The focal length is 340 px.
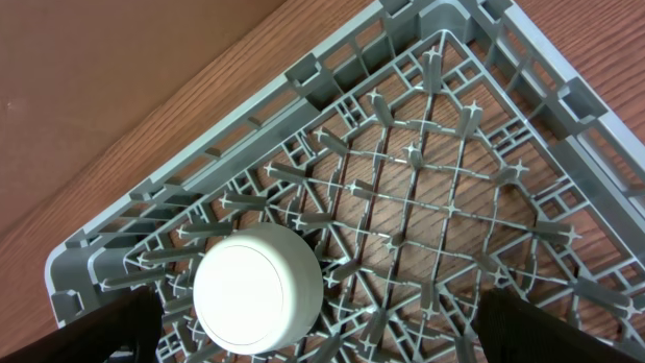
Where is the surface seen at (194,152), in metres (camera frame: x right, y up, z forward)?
(-0.115, 0.026, 0.302)

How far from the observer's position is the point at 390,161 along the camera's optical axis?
0.347 m

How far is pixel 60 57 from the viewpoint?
0.327 m

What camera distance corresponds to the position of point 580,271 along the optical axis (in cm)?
28.1

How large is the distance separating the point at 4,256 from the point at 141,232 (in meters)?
0.305

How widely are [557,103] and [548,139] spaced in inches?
2.34

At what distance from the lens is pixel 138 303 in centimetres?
8.3

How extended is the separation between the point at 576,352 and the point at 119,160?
52.2cm

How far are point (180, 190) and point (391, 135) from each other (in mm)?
227

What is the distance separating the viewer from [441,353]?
0.305 metres

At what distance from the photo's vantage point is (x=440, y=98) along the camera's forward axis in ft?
1.100

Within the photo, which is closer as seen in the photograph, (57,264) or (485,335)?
(485,335)

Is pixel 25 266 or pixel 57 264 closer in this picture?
pixel 57 264

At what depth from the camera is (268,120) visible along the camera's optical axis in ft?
1.083

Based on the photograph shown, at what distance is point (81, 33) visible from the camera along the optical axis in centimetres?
31.7

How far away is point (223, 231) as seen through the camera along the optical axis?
37.8 centimetres

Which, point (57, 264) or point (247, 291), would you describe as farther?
point (57, 264)

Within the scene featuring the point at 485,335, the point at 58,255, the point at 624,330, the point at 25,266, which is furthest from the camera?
the point at 25,266

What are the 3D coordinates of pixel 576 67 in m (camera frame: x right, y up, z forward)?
(0.230, 0.103, 0.306)

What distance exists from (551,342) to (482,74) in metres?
0.302

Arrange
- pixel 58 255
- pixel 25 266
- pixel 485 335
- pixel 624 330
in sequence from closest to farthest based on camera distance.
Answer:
pixel 485 335 → pixel 624 330 → pixel 58 255 → pixel 25 266

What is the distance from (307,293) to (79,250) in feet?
0.846

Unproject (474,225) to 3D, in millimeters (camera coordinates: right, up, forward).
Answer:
(141, -41, 314)
